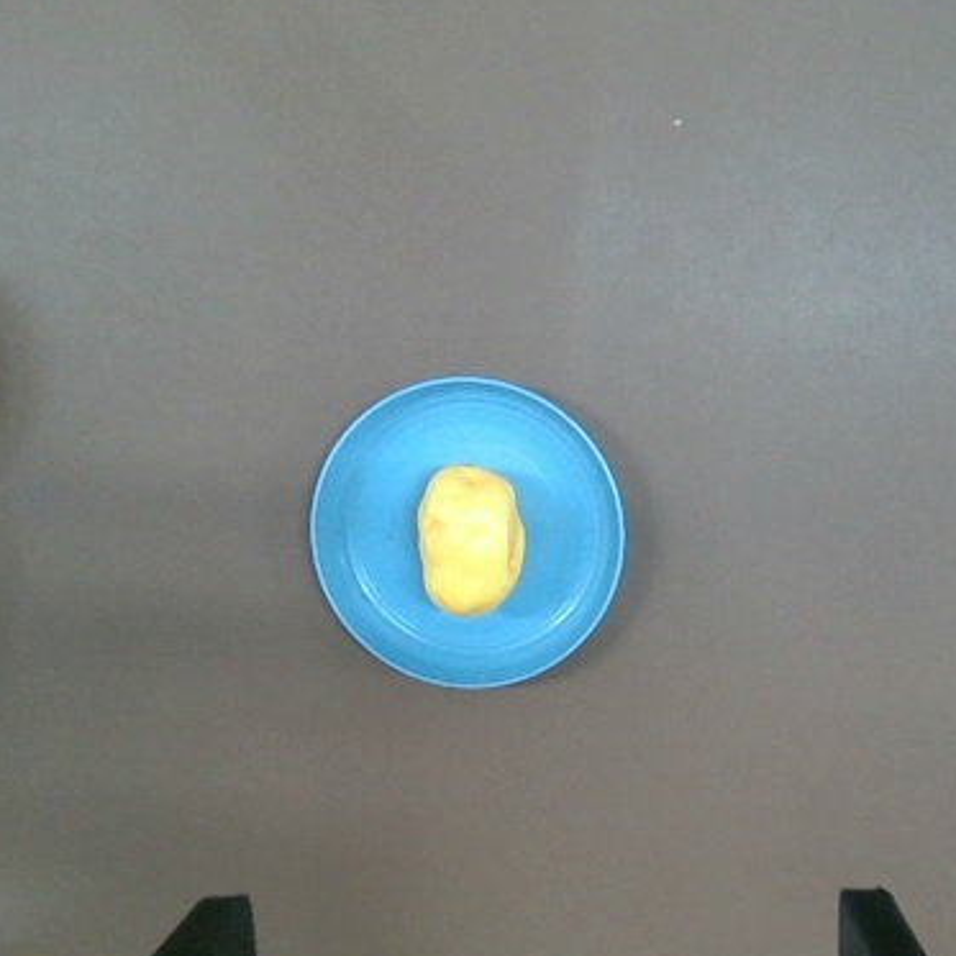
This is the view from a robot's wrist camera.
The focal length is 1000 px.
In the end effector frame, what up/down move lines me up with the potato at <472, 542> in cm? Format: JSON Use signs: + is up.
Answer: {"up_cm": 1.3}
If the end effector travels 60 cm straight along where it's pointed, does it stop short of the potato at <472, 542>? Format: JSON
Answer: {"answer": false}
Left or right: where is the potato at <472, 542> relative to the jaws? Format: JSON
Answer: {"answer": "left"}
